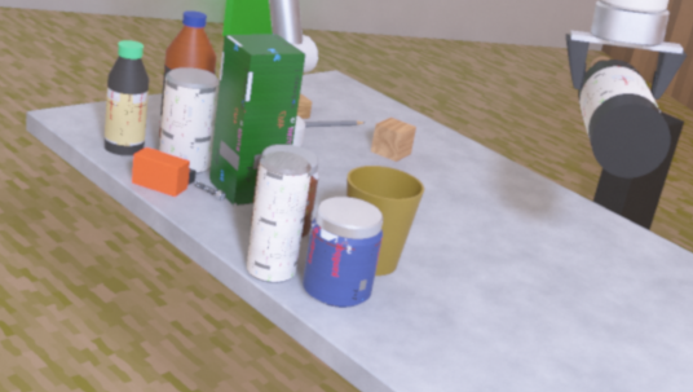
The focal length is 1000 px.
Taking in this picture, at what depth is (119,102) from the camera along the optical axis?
1.27 m

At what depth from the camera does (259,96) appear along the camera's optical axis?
3.830 feet

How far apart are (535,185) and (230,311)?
1262mm

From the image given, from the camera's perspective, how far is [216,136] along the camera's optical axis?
4.058 ft

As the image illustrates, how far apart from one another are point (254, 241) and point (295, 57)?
24.0cm

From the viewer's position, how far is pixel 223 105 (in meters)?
1.21

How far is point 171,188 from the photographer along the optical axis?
121.3 centimetres

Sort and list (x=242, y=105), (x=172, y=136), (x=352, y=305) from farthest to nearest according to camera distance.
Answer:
(x=172, y=136) → (x=242, y=105) → (x=352, y=305)

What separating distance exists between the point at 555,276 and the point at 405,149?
0.34 meters

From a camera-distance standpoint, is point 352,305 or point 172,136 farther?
point 172,136

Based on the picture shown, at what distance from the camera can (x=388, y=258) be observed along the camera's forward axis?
1109 mm

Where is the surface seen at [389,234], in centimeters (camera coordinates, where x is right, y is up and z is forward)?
(4.7, -4.2, 108.9)

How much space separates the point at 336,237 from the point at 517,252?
1.013 ft

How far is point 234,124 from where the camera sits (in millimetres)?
1192

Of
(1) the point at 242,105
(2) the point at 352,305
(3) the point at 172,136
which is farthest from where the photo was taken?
(3) the point at 172,136

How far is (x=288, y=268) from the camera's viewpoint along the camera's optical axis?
1066 mm

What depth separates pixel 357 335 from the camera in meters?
1.00

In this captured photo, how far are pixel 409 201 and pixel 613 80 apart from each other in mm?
250

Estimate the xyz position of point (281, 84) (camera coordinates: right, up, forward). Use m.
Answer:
(-0.076, 0.130, 1.176)

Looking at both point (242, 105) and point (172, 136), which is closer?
point (242, 105)

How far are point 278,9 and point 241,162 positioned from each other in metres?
0.25

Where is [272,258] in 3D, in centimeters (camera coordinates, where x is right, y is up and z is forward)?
(-7.8, -6.5, 105.3)
